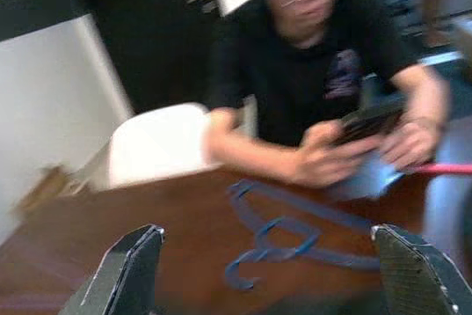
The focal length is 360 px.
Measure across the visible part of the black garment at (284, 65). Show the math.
Physical span ~ 39.7 cm
Endpoints: (216, 108), (381, 6)
Apparent span = sqrt((381 - 216)**2 + (108 - 6)**2) = 194 px
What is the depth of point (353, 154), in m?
0.486
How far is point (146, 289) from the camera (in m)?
0.094
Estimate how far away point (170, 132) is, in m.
0.916
